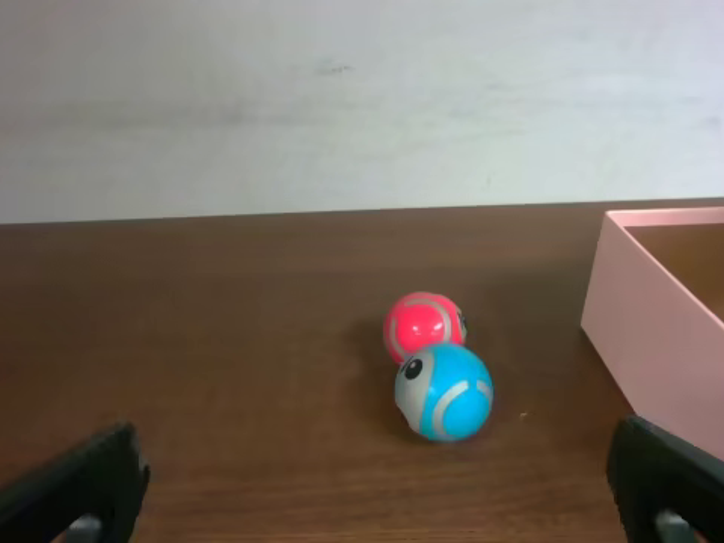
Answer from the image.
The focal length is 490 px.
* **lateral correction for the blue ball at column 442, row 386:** Right
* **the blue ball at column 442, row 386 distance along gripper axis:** 6 inches
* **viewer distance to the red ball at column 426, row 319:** 13 inches
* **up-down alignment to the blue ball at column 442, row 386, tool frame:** 4 inches down
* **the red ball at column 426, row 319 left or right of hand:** Right
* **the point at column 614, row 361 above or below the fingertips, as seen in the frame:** Above
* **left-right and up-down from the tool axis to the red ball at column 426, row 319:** 1 inch right, 4 inches down
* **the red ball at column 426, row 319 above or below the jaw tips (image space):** Above
